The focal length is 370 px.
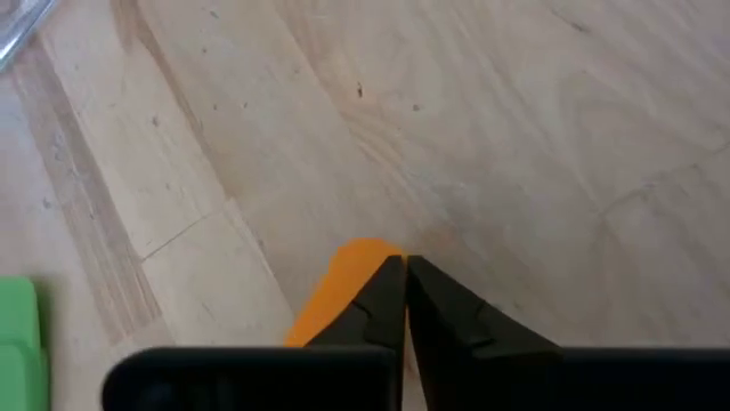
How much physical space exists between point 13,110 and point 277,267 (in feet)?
0.477

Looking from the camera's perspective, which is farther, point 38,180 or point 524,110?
point 38,180

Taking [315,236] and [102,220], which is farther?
[102,220]

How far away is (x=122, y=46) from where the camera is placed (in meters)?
0.143

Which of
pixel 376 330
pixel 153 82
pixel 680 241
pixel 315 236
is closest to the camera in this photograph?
pixel 376 330

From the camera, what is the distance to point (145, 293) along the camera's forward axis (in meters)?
0.138

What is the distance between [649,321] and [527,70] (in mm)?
71

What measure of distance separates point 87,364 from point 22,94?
4.67 inches

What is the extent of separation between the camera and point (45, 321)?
0.153m

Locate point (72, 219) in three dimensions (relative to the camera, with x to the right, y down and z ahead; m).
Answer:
(-0.120, 0.005, 0.149)

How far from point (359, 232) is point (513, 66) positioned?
6.4 centimetres

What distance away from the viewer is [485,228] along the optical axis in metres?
0.103

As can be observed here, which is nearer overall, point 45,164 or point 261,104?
point 261,104

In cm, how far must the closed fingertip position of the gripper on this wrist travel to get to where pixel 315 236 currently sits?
2.9

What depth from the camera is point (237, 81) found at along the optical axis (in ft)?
0.417

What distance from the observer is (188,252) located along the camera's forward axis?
13.2cm

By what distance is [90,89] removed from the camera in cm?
14.7

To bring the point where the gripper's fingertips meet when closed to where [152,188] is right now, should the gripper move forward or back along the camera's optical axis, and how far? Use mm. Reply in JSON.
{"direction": "forward", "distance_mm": 28}

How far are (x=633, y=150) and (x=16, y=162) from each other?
0.230 m

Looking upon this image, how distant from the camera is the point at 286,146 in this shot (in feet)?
0.397

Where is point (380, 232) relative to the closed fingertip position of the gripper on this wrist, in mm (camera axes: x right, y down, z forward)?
(-6, -11, 2)

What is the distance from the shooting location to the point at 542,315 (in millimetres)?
98

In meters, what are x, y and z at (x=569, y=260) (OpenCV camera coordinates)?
(0.053, 0.014, 0.096)

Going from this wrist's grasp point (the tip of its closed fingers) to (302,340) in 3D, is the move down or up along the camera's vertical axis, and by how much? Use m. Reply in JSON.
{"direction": "down", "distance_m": 0.024}

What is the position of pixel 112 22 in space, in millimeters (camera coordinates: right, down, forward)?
(-100, -73, 144)

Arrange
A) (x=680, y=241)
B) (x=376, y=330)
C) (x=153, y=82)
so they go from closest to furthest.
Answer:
(x=376, y=330) < (x=680, y=241) < (x=153, y=82)

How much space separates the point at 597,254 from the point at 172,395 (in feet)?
0.322
